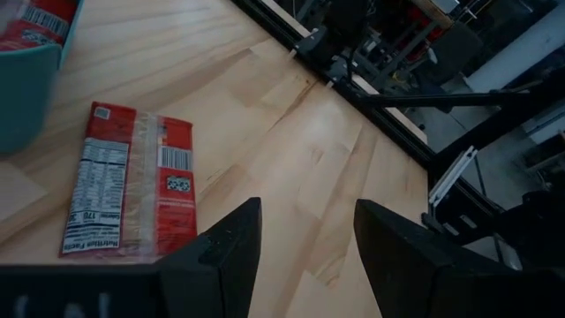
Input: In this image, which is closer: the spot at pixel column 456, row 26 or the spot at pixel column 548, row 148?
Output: The spot at pixel column 456, row 26
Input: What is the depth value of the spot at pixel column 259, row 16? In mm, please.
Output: 643 mm
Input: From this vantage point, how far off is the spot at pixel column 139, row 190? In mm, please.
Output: 259 mm
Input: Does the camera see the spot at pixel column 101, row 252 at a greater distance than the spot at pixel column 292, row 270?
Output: No
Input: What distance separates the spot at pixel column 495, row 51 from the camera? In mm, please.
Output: 4560 mm
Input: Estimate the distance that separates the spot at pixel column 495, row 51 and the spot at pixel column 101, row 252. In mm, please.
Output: 5905 mm
